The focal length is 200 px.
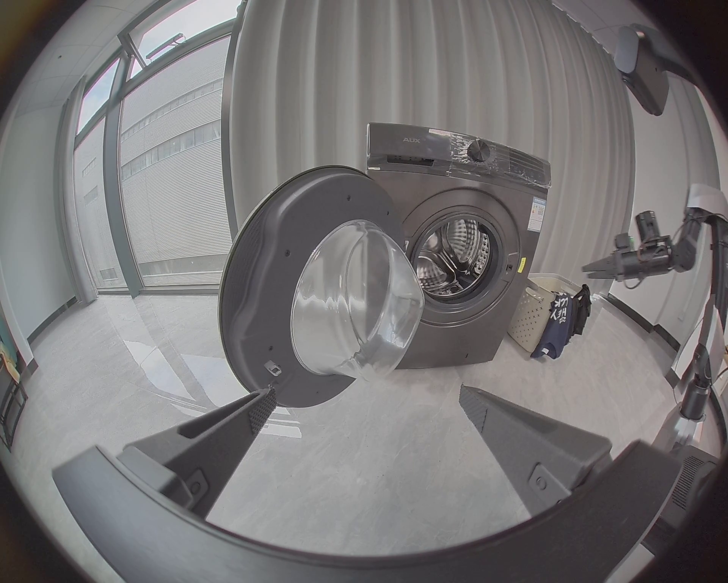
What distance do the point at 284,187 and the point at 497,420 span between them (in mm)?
276

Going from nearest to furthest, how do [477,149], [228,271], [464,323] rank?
[228,271], [477,149], [464,323]

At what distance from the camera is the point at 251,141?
77.2cm

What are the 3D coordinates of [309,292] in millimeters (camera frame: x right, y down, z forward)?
(-71, 2, 255)

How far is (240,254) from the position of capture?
0.197m

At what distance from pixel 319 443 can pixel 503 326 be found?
794 millimetres

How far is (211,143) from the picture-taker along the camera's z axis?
0.855 meters

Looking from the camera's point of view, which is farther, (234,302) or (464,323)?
(464,323)

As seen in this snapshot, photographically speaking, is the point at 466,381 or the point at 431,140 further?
the point at 466,381

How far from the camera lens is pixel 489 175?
44.0 cm

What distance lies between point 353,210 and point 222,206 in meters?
1.261

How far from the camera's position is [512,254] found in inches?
21.96

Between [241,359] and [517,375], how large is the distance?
1.029 m

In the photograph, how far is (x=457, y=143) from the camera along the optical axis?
411 millimetres

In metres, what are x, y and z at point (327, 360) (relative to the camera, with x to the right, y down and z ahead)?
(-0.054, 0.103, 0.283)

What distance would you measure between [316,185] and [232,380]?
2.788ft

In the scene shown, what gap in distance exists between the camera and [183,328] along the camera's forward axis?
956 mm

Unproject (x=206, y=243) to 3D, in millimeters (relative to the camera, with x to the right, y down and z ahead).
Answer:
(-1154, -352, 1193)

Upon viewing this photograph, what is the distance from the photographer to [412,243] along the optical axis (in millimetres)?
550

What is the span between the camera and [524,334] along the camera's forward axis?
84.4 centimetres

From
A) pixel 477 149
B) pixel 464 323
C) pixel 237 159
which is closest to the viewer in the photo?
pixel 477 149

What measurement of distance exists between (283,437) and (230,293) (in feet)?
1.882

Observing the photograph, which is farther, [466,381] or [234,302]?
[466,381]
